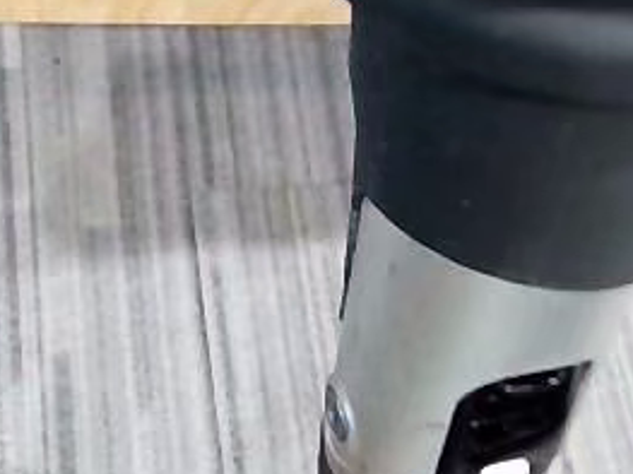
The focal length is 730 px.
Give me the difference in range between point (292, 56) and point (576, 258), the first being farther.
=> About 0.649 m.
Judging from the image, how far is point (583, 366) from point (576, 258)?
=> About 0.020 m.
depth of point (246, 330)
=> About 0.669 m.
What's the distance to point (133, 294) from the camera position?
=> About 0.638 m.
